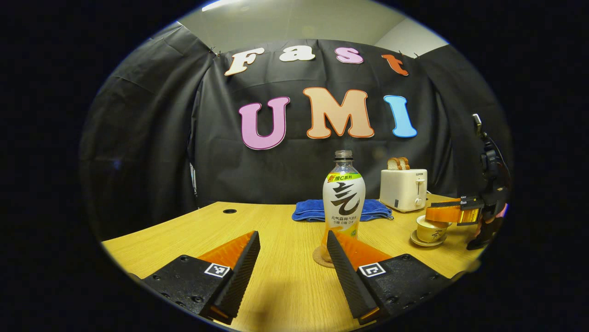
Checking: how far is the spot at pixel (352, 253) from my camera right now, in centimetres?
Approximately 9.6 centimetres
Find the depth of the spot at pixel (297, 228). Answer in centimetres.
Approximately 38.3 centimetres
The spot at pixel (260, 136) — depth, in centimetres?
Approximately 78.7 centimetres
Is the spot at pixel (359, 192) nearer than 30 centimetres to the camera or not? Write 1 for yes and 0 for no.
1
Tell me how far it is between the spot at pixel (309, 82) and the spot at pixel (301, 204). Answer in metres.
Approximately 0.753 metres
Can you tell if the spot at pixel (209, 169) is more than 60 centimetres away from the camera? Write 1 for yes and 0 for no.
1
